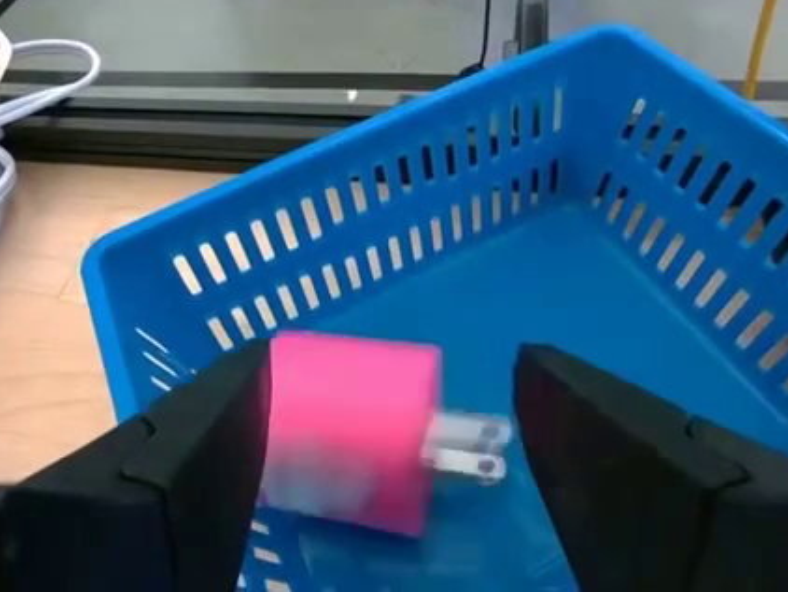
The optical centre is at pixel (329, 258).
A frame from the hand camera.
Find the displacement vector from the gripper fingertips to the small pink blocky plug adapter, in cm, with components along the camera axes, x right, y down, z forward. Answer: (-0.6, 1.6, 1.3)
